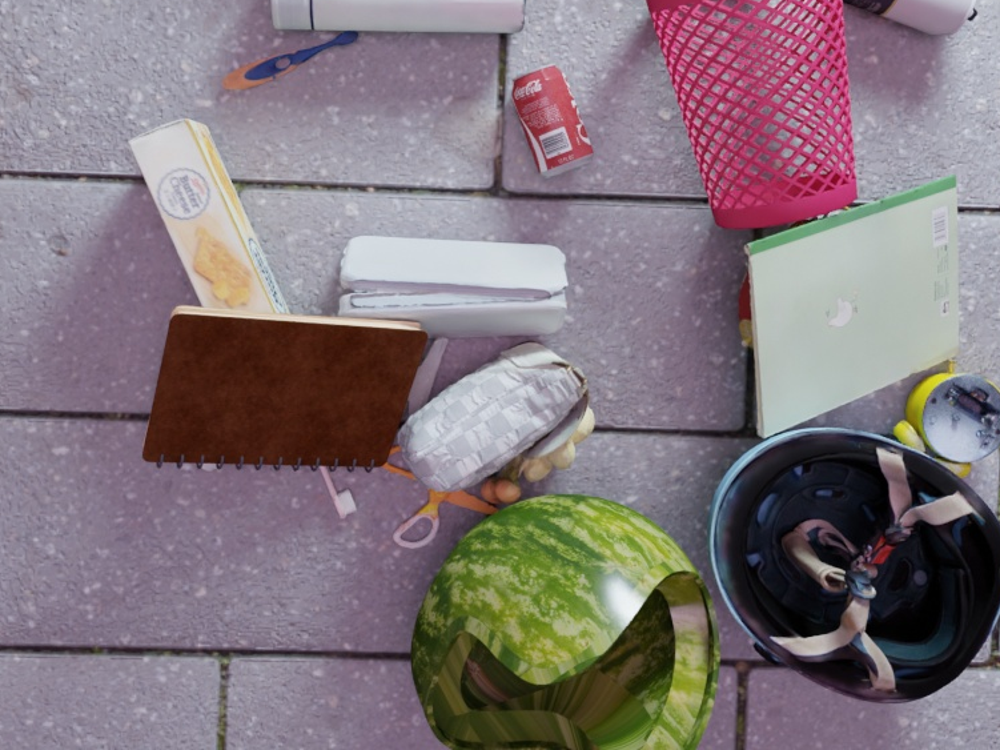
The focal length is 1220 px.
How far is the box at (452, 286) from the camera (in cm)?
111.7
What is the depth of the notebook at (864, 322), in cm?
109.7
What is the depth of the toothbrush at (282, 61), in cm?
113.9
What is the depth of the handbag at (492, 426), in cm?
110.6
